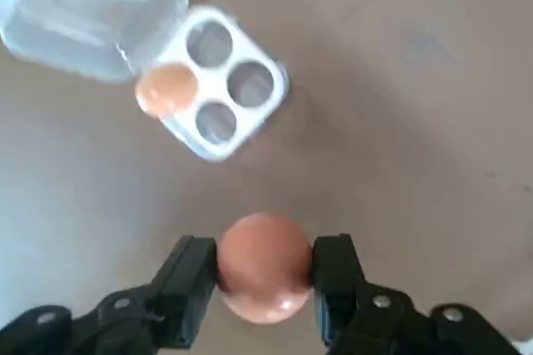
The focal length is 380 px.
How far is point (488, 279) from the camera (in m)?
0.34
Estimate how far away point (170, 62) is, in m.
0.31
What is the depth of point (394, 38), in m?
0.30
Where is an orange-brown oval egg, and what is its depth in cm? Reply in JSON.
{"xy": [265, 268], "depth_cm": 12.4}
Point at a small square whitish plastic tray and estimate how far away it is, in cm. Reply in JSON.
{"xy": [234, 85], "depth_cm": 32.2}
